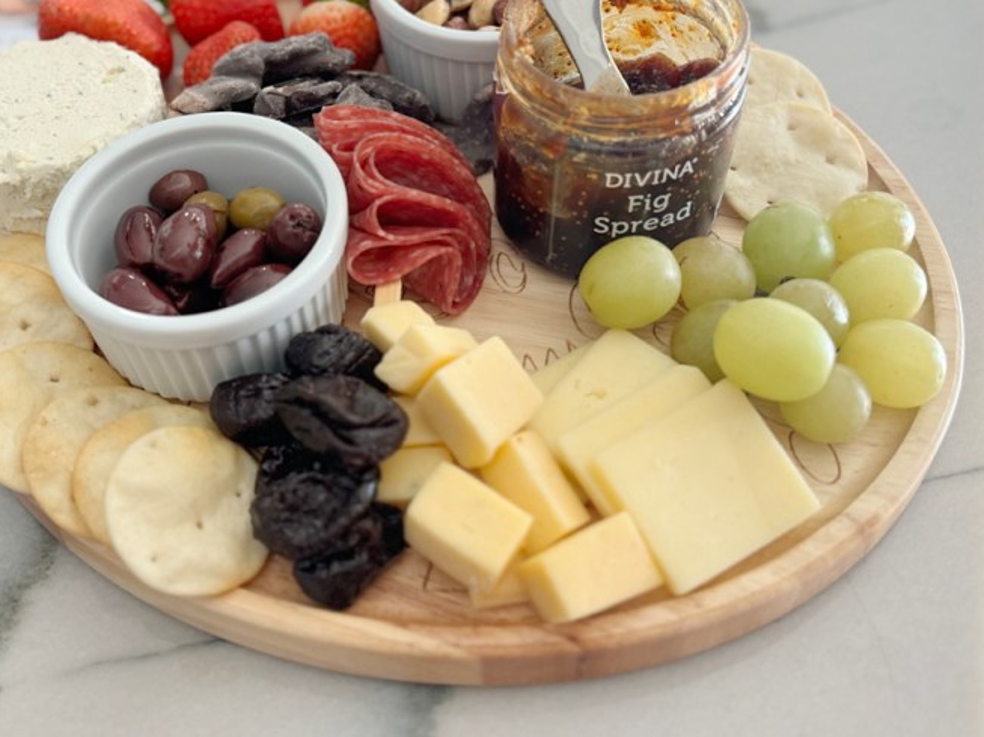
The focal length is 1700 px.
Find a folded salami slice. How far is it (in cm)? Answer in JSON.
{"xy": [409, 205], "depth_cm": 47.8}
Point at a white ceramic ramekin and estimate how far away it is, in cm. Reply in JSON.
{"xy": [226, 174], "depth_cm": 49.8}
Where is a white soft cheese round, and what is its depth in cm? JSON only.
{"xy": [42, 122], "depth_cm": 50.5}
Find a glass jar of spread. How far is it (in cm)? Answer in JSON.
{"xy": [618, 134], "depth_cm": 44.7}
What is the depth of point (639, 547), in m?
0.415
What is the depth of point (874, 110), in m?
0.553
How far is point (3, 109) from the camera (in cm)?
50.9
